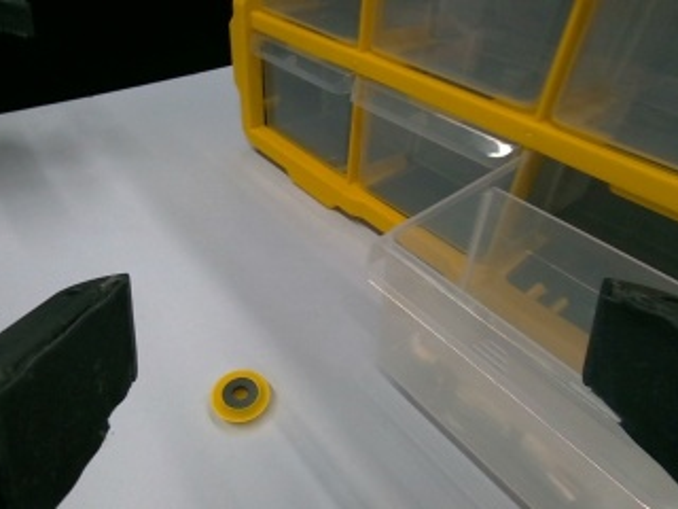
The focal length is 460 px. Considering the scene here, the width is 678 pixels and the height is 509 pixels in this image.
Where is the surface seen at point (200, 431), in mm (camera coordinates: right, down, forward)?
(-67, 85, 218)

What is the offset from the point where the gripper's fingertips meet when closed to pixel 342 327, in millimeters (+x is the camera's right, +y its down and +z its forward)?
(-1, 37, 160)

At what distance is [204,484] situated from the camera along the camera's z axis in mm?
200

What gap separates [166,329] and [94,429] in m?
0.199

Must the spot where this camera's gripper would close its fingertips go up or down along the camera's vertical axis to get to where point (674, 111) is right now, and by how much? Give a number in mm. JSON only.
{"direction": "up", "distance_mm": 61}

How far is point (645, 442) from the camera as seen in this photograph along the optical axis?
0.257 ft

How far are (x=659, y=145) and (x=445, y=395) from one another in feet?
0.436

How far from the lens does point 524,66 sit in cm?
21.9

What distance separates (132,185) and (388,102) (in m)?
0.226

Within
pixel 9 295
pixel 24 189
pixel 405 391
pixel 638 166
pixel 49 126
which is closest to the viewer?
pixel 638 166

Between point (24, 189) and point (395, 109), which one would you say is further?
point (24, 189)

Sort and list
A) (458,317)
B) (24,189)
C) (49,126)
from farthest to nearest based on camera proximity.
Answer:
(49,126) > (24,189) > (458,317)

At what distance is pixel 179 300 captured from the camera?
281 mm

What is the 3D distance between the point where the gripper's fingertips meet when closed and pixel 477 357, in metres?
0.062

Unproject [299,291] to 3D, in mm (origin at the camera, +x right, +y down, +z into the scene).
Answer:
(-25, 24, 293)

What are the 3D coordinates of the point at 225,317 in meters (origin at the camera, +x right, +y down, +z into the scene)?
(-0.068, 0.038, 0.274)

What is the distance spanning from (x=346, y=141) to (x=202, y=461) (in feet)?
0.750

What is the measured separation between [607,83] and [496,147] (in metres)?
0.054

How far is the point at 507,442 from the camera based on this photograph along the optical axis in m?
0.182

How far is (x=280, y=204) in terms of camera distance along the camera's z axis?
0.364m

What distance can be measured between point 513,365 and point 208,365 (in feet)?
0.537

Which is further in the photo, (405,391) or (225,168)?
(225,168)

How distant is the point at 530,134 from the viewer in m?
0.223

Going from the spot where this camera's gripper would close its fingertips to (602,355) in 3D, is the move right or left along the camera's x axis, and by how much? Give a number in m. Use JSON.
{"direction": "right", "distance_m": 0.044}

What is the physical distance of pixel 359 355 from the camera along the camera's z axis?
25.8cm

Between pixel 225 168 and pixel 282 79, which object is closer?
pixel 282 79

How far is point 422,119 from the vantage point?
0.263 meters
